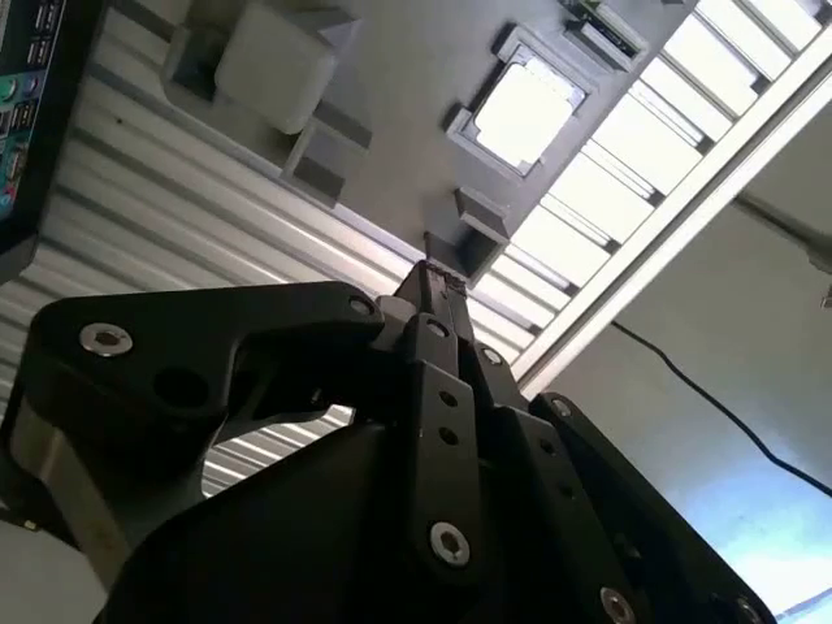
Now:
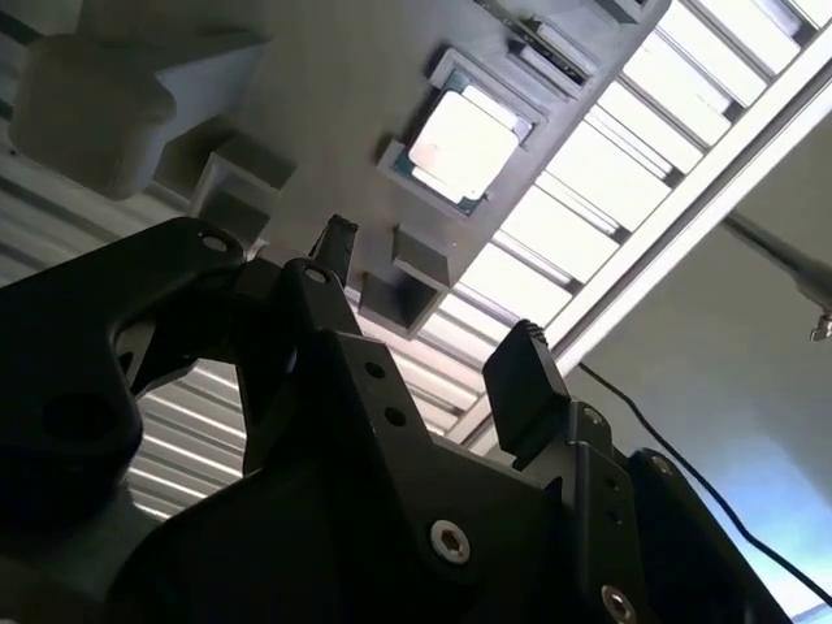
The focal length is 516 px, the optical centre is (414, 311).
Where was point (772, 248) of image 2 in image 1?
[783, 225]
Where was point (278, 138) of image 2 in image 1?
[358, 107]
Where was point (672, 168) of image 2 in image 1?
[704, 136]
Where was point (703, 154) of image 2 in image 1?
[732, 123]
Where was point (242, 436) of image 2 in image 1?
hidden
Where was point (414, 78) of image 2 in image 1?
[483, 53]
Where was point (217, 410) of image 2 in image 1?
hidden
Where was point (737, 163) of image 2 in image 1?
[762, 132]
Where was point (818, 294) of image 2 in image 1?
[829, 265]
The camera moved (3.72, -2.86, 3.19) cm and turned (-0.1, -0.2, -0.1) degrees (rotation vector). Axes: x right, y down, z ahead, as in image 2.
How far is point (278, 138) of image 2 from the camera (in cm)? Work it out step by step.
Same point in image 1: (358, 107)
Lens distortion: small
Corrected for the turn = (358, 107) rotated by (0.1, 0.2, 0.1) degrees = (360, 106)
Disparity in x = 360 - 278 = 82 px
Pixels from centre = 360 - 414 = -54 px
Depth = (focal length * move right - pixels from centre * move ahead) / disparity = (516 * 3.72 - (-54) * 3.19) / 82 = (1919.52 - (-172.26)) / 82 = 2091.78 / 82 = 25.5 cm
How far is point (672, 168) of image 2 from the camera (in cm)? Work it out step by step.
Same point in image 1: (704, 136)
Lens distortion: small
Corrected for the turn = (704, 136) rotated by (0.1, 0.2, 0.1) degrees = (707, 135)
Disparity in x = 707 - 672 = 35 px
Pixels from centre = 707 - 414 = 293 px
Depth = (focal length * move right - pixels from centre * move ahead) / disparity = (516 * 3.72 - 293 * 3.19) / 35 = (1919.52 - 934.67) / 35 = 984.85 / 35 = 28.1 cm
